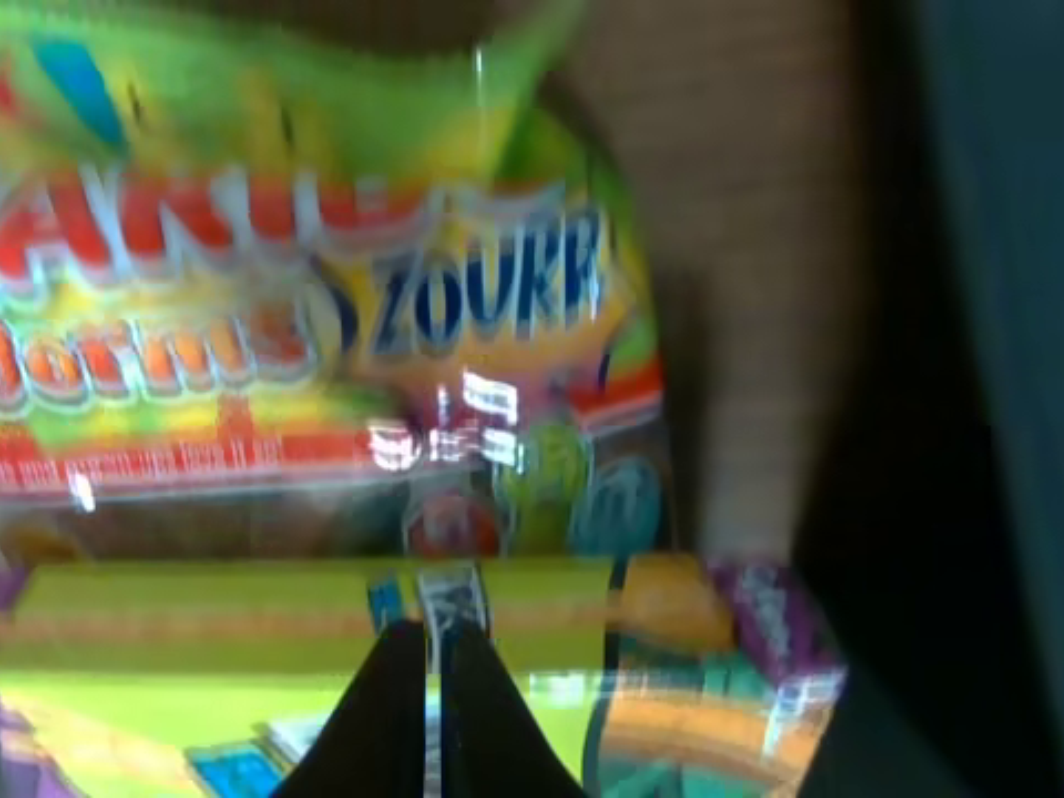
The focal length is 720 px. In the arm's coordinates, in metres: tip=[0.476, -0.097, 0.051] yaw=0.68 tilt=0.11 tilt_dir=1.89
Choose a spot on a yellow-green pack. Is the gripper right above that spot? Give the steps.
Yellow-green pack: at (205, 632)
Spot straight below the gripper: (418, 547)
Offset right in the image ≈ -0.034 m
Offset up in the image ≈ -0.010 m
Image right, in the arm's axes = (cos(yaw), sin(yaw)) = (cos(0.68), sin(0.68)) = (0.778, 0.629)
Image up, in the arm's axes = (-sin(yaw), cos(yaw)) = (-0.629, 0.778)
Move = offset right × image right + offset up × image up = -0.034 × (0.778, 0.629) + (-0.010) × (-0.629, 0.778) = (-0.020, -0.029) m
Goal = tip + move = (0.476, -0.097) + (-0.020, -0.029) = (0.456, -0.126) m
Length of the move = √((-0.020)² + (-0.029)²) = 0.035 m
Lined up (within 0.02 m)? 0.035 ≥ 0.02, so no
